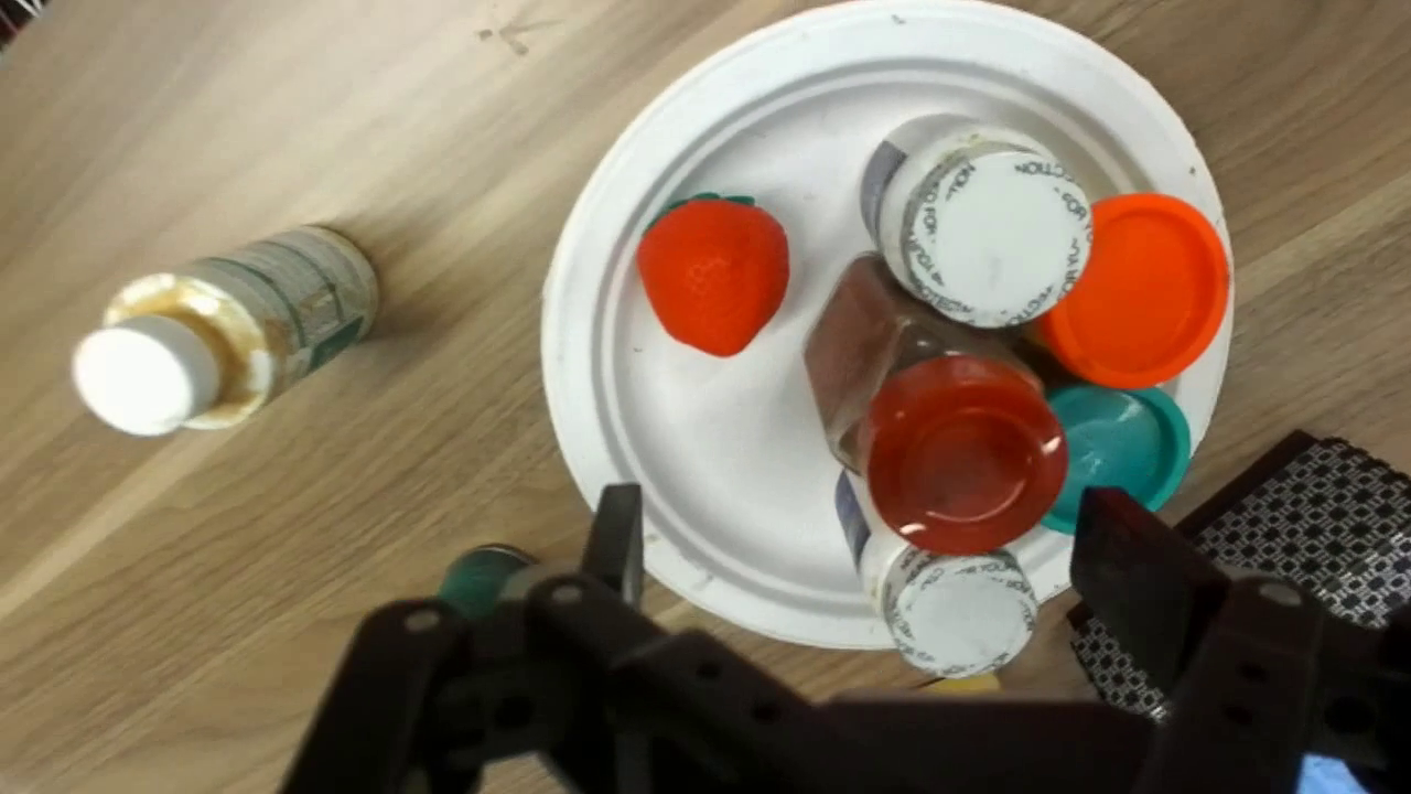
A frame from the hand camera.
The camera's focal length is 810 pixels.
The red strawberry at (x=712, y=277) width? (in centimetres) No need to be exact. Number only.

4

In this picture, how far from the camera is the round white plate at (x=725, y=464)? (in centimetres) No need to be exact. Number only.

29

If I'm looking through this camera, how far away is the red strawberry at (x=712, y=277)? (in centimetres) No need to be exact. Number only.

23

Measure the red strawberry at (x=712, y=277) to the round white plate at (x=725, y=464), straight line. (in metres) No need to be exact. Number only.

0.09

